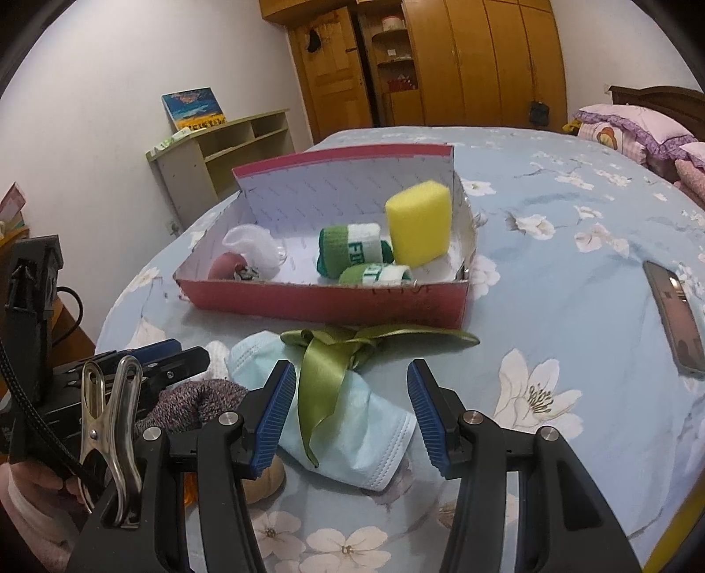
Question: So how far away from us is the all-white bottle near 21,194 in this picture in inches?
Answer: The camera can't see the all-white bottle from here.

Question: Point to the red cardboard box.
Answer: 335,304

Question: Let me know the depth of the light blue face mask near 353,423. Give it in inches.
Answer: Roughly 5.4 inches

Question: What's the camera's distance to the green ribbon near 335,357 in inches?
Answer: Roughly 5.7 inches

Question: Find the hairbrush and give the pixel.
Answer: I don't see any hairbrush in this image.

